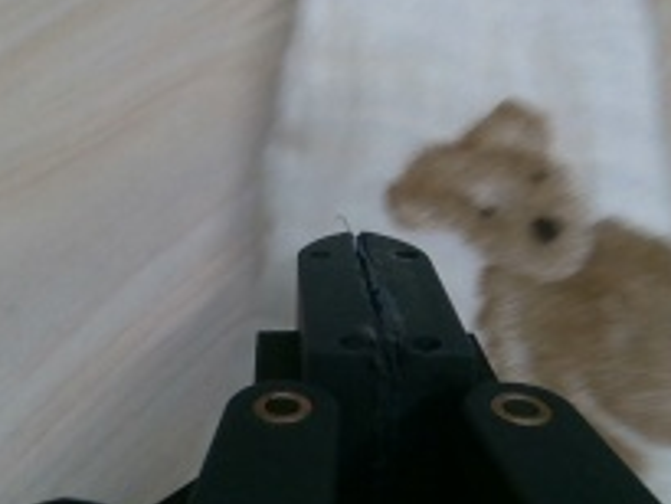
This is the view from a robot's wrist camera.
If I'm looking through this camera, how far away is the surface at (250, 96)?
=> 150 mm
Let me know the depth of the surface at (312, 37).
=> 158 mm
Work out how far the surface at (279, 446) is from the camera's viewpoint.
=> 66 mm
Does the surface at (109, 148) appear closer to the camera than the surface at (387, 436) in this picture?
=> no
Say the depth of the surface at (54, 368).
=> 123 mm
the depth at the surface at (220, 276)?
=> 133 mm
